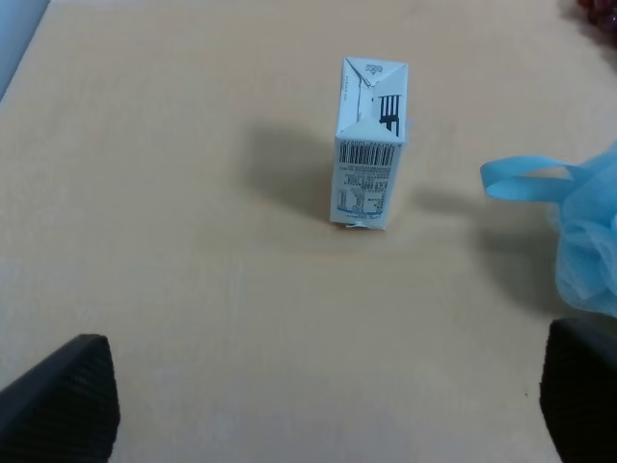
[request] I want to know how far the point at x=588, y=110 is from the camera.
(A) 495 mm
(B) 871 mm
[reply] A
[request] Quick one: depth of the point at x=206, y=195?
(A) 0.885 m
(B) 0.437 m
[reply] B
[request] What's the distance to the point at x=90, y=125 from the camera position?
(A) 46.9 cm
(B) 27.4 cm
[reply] A
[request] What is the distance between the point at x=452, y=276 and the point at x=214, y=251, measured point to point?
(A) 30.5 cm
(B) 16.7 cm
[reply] B
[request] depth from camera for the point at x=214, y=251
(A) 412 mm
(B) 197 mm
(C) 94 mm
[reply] A
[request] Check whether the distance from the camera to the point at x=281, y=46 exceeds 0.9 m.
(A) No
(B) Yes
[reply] A
